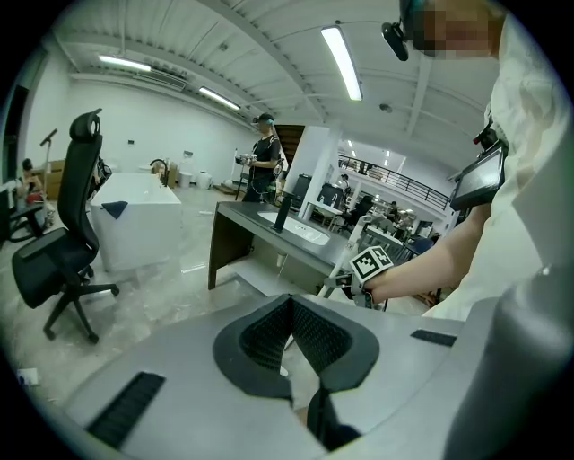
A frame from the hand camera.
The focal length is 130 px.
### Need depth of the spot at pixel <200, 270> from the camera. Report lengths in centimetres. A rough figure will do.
The spot at pixel <200, 270> appears at a camera distance of 111 centimeters.

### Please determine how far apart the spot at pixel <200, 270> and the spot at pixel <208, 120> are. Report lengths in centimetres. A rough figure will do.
The vector from the spot at pixel <200, 270> to the spot at pixel <208, 120> has a length of 441 centimeters.

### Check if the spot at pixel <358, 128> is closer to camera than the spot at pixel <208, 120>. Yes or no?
yes

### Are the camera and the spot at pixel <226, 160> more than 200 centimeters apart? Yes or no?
yes

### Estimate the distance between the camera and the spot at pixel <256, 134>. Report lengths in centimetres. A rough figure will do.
The photo places the spot at pixel <256, 134> at a depth of 458 centimeters.

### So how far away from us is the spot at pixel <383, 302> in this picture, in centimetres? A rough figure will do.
The spot at pixel <383, 302> has a depth from the camera of 29 centimeters.

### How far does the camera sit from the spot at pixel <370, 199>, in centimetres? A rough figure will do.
In this image, the depth of the spot at pixel <370, 199> is roughly 302 centimeters.

